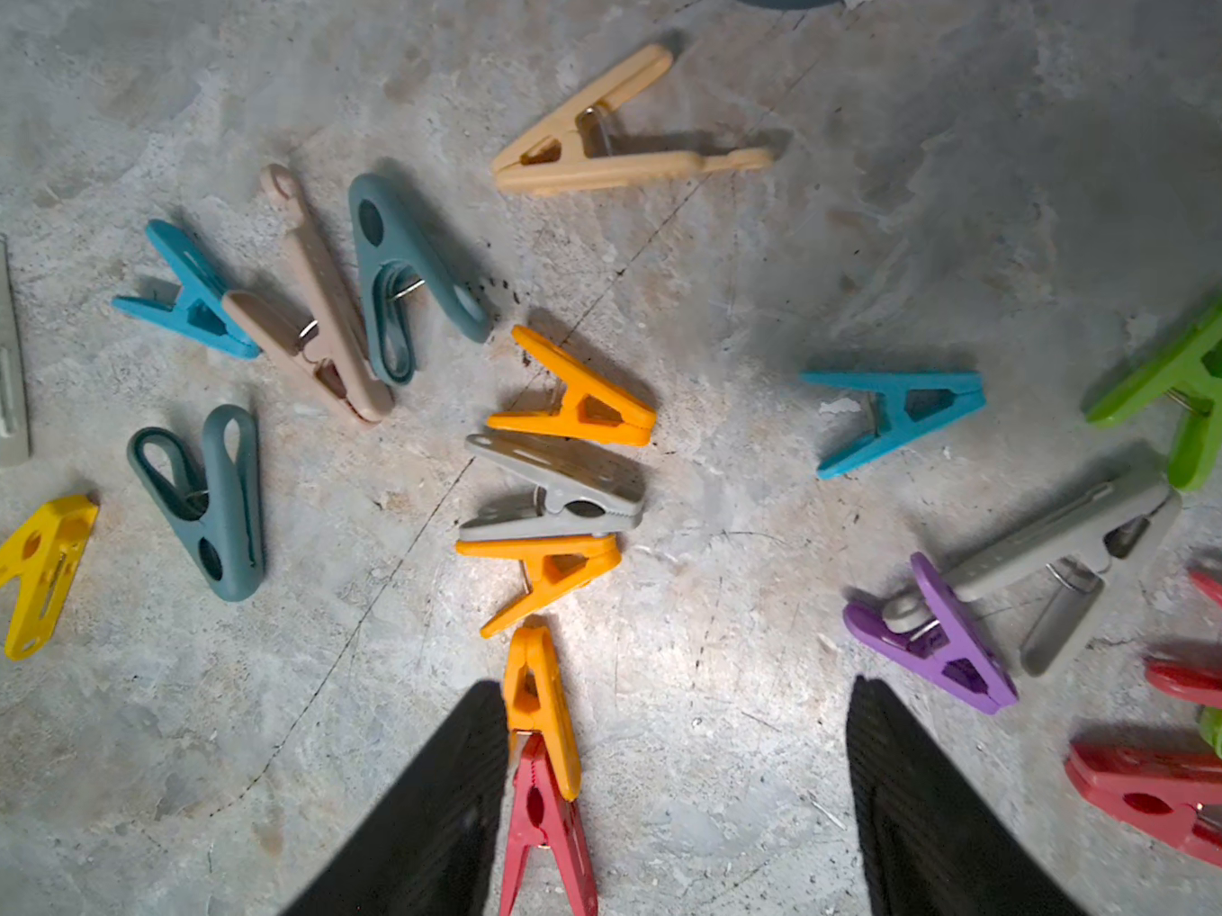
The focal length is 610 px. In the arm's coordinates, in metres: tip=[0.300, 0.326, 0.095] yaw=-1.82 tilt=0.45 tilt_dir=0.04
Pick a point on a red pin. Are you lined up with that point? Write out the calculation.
Red pin: at (551, 834)
Where the gripper would land: (701, 540)
Gap right in the picture ≈ -0.044 m
Gap up in the picture ≈ -0.083 m
Picture right, in the arm's axes = (cos(yaw), sin(yaw)) = (cos(-1.82), sin(-1.82)) = (-0.247, -0.969)
Picture up, in the arm's axes = (-sin(yaw), cos(yaw)) = (0.969, -0.247)
Move = gap right · picture right + gap up · picture up = -0.044 · (-0.247, -0.969) + (-0.083) · (0.969, -0.247) = (-0.070, 0.063) m
Target = tip + move = (0.300, 0.326) + (-0.070, 0.063) = (0.230, 0.389) m
Distance to move = √((-0.070)² + 0.063²) = 0.094 m
Lined up (within 0.02 m)? 0.094 ≥ 0.02, so no
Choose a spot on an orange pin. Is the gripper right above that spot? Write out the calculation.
Orange pin: at (542, 704)
Where the gripper would land: (701, 540)
Gap right in the picture ≈ -0.047 m
Gap up in the picture ≈ -0.047 m
Picture right, in the arm's axes = (cos(yaw), sin(yaw)) = (cos(-1.82), sin(-1.82)) = (-0.247, -0.969)
Picture up, in the arm's axes = (-sin(yaw), cos(yaw)) = (0.969, -0.247)
Move = gap right · picture right + gap up · picture up = -0.047 · (-0.247, -0.969) + (-0.047) · (0.969, -0.247) = (-0.034, 0.057) m
Target = tip + move = (0.300, 0.326) + (-0.034, 0.057) = (0.266, 0.383) m
Distance to move = √((-0.034)² + 0.057²) = 0.066 m
Lined up (within 0.02 m)? 0.066 ≥ 0.02, so no
